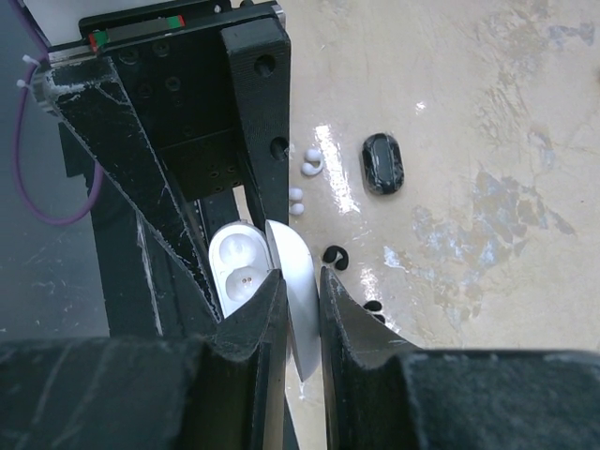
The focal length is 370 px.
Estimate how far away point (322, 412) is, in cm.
35.2
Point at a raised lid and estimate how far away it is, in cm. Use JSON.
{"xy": [300, 309], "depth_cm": 13.5}
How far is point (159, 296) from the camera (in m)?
0.37
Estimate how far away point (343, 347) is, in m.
0.07
